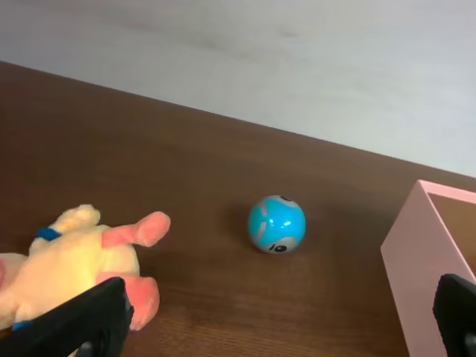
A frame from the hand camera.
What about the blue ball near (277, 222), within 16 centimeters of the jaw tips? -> No.
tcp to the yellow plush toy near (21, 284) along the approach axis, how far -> Around 9.2 centimeters.
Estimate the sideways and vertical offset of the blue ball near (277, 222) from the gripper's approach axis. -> 0.8 centimeters to the left; 10.2 centimeters down.
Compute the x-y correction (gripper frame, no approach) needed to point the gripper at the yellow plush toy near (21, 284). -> 18.0 centimeters to the left; 8.7 centimeters down.
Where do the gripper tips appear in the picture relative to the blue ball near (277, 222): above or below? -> Below.
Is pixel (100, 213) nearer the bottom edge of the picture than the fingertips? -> No.
